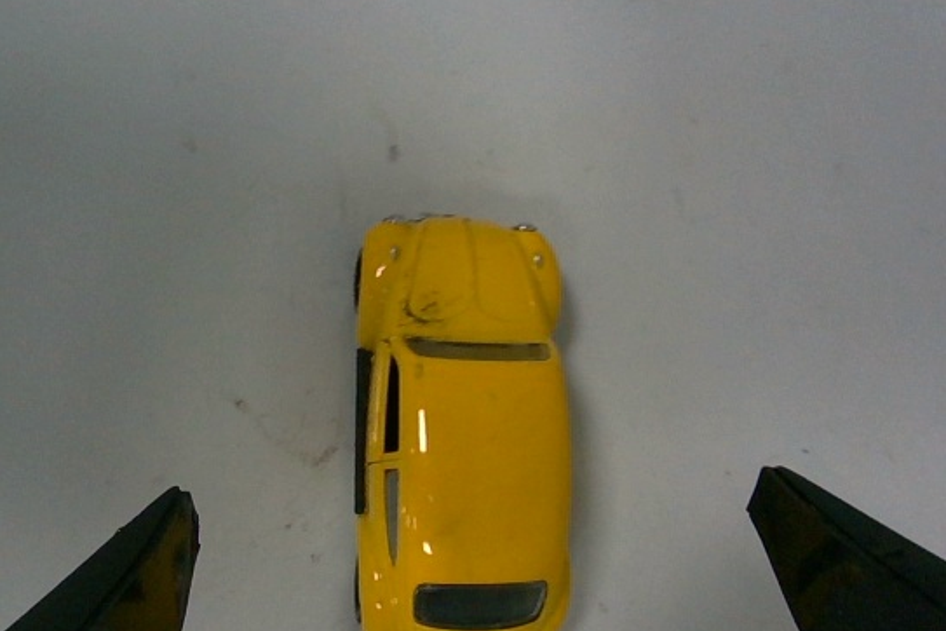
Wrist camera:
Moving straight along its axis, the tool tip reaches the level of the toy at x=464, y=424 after 33 mm.
